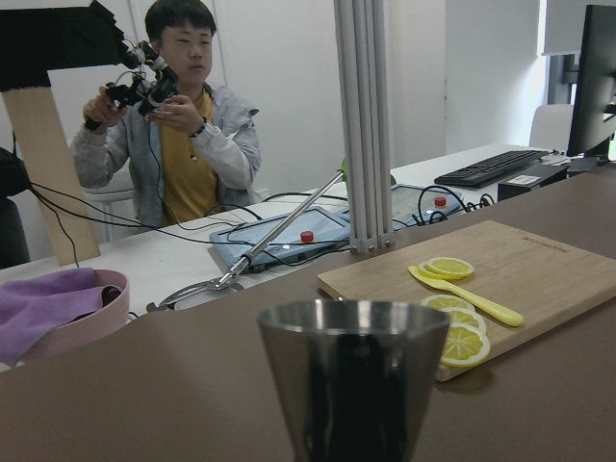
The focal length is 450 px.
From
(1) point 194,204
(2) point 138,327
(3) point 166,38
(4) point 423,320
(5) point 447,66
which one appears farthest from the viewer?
(5) point 447,66

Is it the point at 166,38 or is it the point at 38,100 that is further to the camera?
the point at 166,38

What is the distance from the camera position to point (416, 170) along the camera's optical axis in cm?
152.9

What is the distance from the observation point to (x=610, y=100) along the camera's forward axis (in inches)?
44.00

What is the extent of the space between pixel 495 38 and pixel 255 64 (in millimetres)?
1330

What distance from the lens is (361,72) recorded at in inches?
23.61

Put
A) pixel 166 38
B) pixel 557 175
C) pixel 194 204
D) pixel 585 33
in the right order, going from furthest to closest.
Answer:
pixel 194 204 → pixel 166 38 → pixel 557 175 → pixel 585 33

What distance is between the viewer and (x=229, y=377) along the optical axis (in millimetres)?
448

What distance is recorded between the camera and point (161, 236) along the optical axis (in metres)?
1.176

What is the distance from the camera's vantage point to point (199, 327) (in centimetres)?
53.9

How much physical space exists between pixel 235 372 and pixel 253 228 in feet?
2.097

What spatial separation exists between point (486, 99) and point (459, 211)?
1.745 m

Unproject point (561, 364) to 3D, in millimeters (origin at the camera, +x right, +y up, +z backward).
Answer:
(239, -123, -421)

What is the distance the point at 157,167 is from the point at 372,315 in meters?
1.283

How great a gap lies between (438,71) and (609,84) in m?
1.385

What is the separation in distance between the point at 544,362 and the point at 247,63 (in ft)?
7.813

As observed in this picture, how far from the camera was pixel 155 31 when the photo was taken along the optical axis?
1.261 meters

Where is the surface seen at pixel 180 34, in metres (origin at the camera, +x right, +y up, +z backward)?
(-0.357, 0.556, -1.246)

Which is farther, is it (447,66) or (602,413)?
(447,66)

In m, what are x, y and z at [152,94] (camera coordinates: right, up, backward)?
(-0.382, 0.340, -1.096)

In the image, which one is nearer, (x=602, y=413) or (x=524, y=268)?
(x=602, y=413)

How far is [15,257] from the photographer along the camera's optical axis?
1.253 meters

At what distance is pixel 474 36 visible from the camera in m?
2.378
